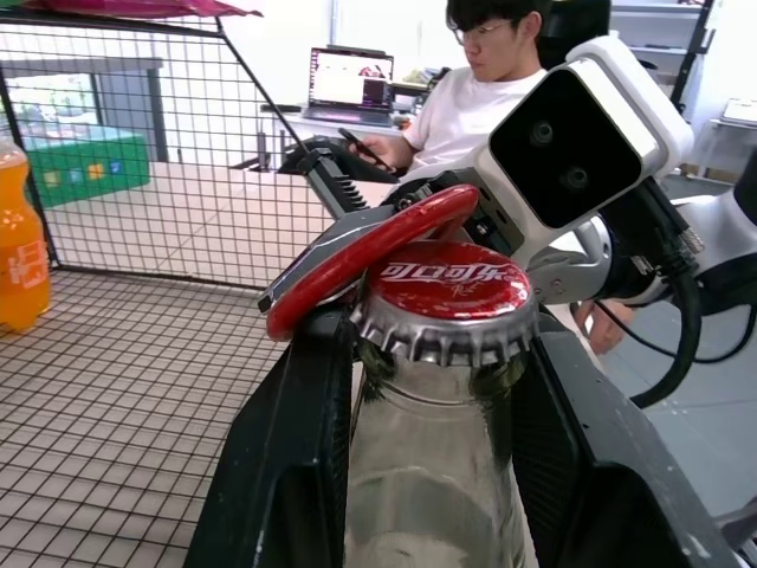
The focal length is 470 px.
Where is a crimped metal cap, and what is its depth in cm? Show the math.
Pixel: (447, 304)
Edge pixels: (360, 304), (536, 304)
Apparent size = 536 − 360 = 176 px
True size ≈ 2.7 cm
Depth = focal length × true size / apparent size = 470 × 2.7 / 176 = 7.2 cm
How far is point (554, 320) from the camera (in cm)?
8.3
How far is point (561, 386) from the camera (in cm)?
6.7
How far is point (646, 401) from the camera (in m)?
0.164
